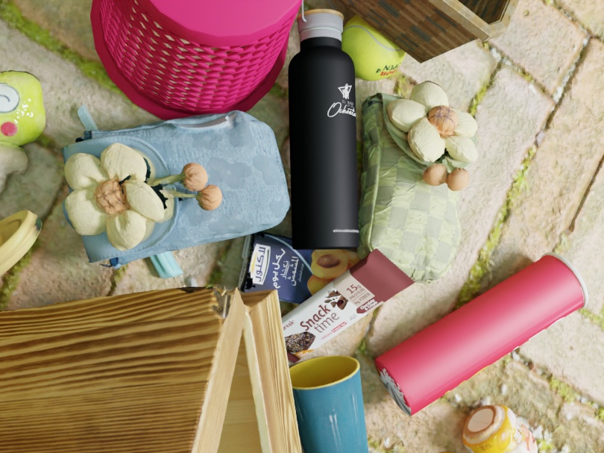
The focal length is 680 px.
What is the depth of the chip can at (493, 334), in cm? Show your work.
Edge pixels: (388, 389), (575, 272)
Physical size parallel to the image plane: about 22.8 cm
Size in pixels = sqrt((575 - 388)^2 + (389 - 272)^2) = 221 px
Distance from the camera = focal length * physical size / size in pixels = 680 * 22.8 / 221 = 70.2 cm
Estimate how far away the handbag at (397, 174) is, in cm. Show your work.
Edge pixels: (423, 82), (418, 282)
Physical size parallel to the image plane: about 18.9 cm
Size in pixels = sqrt((423 - 418)^2 + (282 - 82)^2) = 200 px
Distance from the camera = focal length * physical size / size in pixels = 680 * 18.9 / 200 = 64.3 cm
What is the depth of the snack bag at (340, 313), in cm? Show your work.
Edge pixels: (285, 344), (398, 267)
Physical size parallel to the image plane: about 13.0 cm
Size in pixels = sqrt((398 - 285)^2 + (344 - 267)^2) = 137 px
Distance from the camera = focal length * physical size / size in pixels = 680 * 13.0 / 137 = 64.5 cm
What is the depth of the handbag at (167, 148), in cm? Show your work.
Edge pixels: (82, 235), (287, 188)
Physical size parallel to the image plane: about 18.2 cm
Size in pixels = sqrt((287 - 82)^2 + (235 - 188)^2) = 210 px
Distance from the camera = focal length * physical size / size in pixels = 680 * 18.2 / 210 = 58.9 cm
